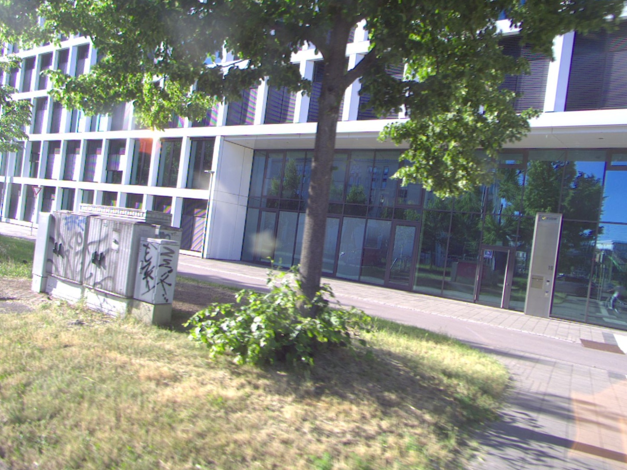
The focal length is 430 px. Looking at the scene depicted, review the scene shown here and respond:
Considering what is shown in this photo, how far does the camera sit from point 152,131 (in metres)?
6.88

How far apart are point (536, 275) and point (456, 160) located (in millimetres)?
11683

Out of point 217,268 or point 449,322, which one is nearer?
point 449,322

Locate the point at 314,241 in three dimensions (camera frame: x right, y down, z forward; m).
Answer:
(0.01, 0.08, 5.14)

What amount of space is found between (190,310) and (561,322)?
44.8 feet

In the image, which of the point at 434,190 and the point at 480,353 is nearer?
the point at 434,190

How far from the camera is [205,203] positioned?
2401 centimetres

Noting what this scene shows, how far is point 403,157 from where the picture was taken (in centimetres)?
620

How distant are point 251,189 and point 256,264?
4274mm

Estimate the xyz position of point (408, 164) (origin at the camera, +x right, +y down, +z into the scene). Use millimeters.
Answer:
(1364, -981, 6192)

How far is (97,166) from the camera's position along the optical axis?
30.0 metres

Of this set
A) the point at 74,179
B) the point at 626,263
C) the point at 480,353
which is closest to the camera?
the point at 480,353

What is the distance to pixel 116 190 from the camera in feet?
92.1

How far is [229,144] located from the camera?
2380 centimetres

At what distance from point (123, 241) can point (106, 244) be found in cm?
42

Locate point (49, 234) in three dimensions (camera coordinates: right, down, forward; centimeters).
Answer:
(-461, 0, 745)

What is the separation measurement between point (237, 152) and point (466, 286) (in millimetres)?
18030

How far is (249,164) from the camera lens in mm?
24830

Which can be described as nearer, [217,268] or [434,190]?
[434,190]

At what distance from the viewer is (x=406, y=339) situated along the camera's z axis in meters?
8.35

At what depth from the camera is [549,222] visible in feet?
52.1

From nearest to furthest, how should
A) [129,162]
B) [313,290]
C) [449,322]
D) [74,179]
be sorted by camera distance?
[313,290]
[449,322]
[129,162]
[74,179]

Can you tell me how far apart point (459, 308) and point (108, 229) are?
41.4ft
